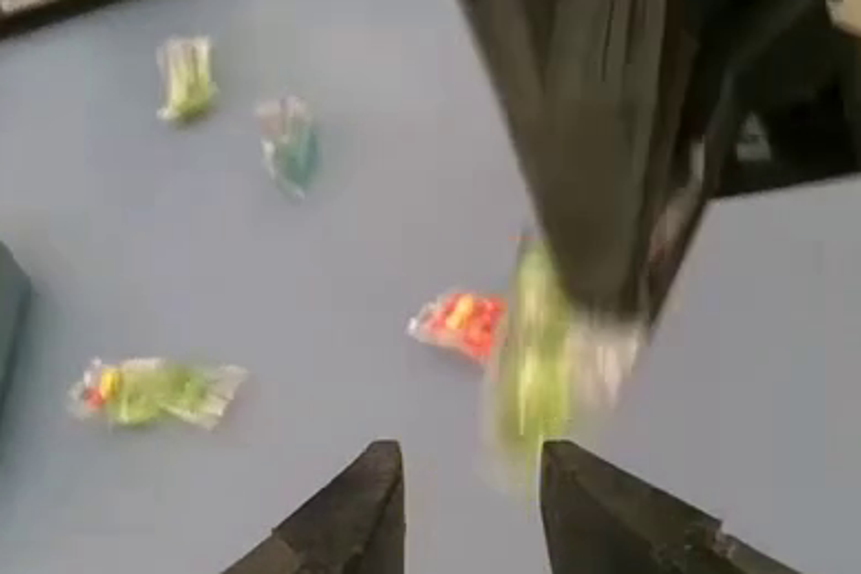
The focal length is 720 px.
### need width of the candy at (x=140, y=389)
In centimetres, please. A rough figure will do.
3

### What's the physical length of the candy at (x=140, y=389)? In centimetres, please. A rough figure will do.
7

